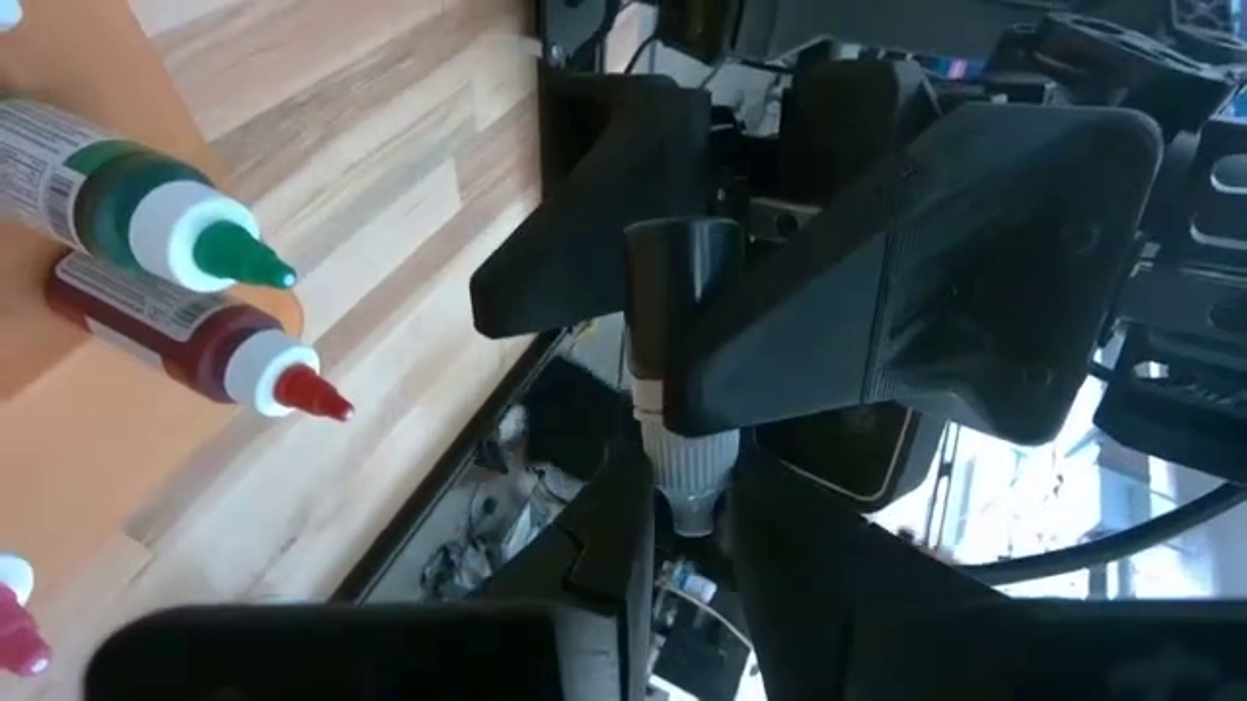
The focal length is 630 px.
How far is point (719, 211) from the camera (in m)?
0.158
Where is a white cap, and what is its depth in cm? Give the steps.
Position in the image: (184, 205)
Edges: (169, 279), (214, 189)
Span in pixels = √((214 - 169)² + (279 - 189)²) = 101 px
True span ≈ 2.6 cm
Depth = focal length × true span / span in pixels = 630 × 2.6 / 101 = 16.2 cm
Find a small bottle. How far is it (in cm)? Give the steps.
Position in the image: (205, 337)
Edges: (181, 382), (224, 296)
Span in pixels = √((224 - 181)² + (382 - 296)²) = 96 px
True span ≈ 3.1 cm
Depth = focal length × true span / span in pixels = 630 × 3.1 / 96 = 20.3 cm
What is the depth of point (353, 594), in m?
0.497
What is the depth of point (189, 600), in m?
0.351
